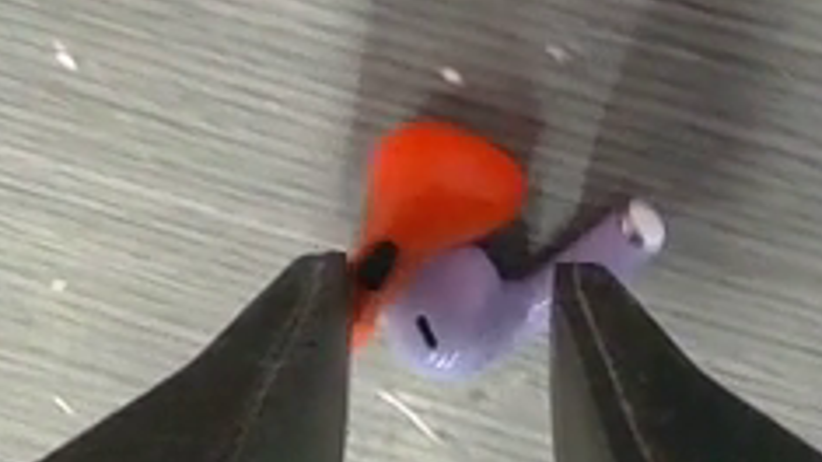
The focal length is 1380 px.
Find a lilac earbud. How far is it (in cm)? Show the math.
Location: (459, 316)
Opposite edges: (397, 352), (646, 203)
Apparent span = √((646 - 397)² + (352 - 203)²) = 290 px
Real span ≈ 3.4 cm
Depth = focal length · real span / apparent span = 1380 · 3.4 / 290 = 16.2 cm
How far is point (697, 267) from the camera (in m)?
0.153
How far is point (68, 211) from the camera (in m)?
0.168
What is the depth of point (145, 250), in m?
0.168
